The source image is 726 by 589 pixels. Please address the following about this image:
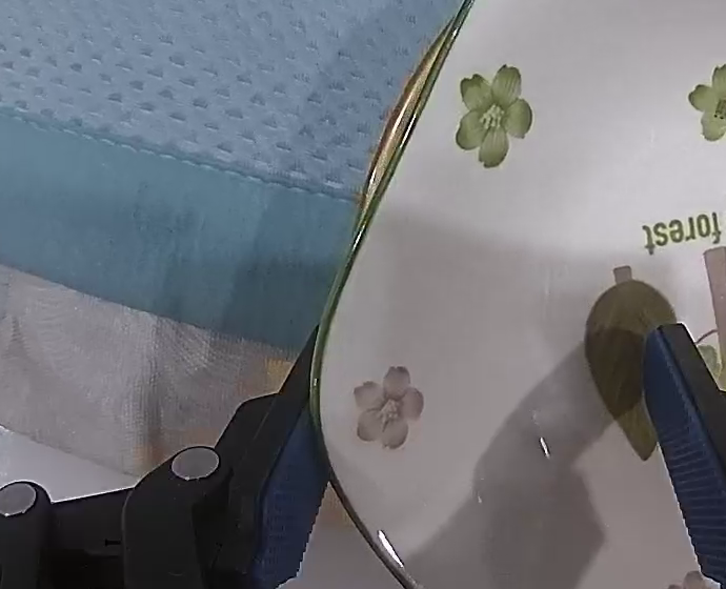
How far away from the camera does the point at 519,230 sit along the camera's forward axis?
11.0cm

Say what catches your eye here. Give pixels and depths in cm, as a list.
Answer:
- flowered plate [717,143]: 11.8 cm

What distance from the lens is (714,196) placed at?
120mm

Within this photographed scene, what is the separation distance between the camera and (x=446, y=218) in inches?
4.08

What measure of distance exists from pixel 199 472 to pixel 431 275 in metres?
0.05

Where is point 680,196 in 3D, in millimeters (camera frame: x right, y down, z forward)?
(64, -19, 119)

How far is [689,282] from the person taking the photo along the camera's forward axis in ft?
0.40

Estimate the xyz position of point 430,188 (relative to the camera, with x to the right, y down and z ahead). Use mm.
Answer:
(11, -17, 101)

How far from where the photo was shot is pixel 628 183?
11.6 centimetres

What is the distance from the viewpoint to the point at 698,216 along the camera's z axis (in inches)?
4.72

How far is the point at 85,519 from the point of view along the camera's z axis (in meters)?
0.08

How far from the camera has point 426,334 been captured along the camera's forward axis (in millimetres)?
105
